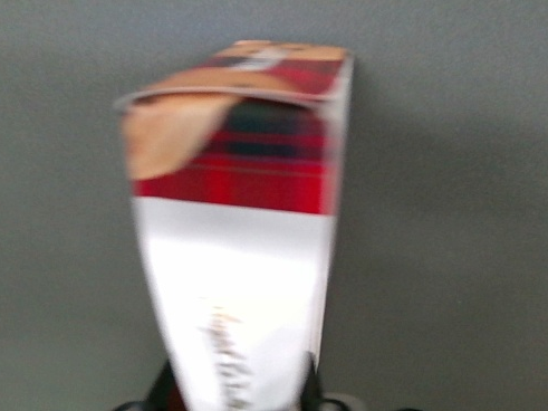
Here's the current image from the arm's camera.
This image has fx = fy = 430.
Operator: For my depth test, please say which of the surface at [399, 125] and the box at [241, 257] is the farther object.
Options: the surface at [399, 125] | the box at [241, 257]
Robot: the surface at [399, 125]
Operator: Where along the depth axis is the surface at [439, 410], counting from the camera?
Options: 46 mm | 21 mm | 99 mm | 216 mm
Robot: 216 mm
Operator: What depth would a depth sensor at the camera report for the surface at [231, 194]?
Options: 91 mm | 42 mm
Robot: 91 mm
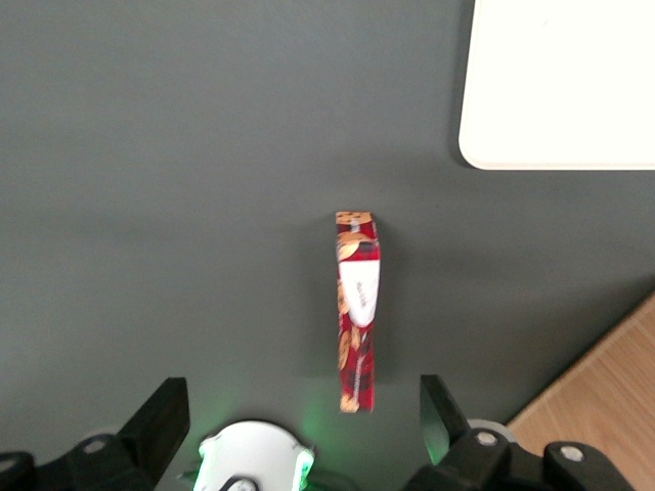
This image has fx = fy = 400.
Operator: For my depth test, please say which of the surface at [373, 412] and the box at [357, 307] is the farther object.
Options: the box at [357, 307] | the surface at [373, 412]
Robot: the surface at [373, 412]
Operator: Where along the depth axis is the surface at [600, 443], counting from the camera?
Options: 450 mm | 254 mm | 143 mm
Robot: 450 mm
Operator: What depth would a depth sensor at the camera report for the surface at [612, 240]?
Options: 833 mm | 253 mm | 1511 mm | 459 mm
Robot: 459 mm
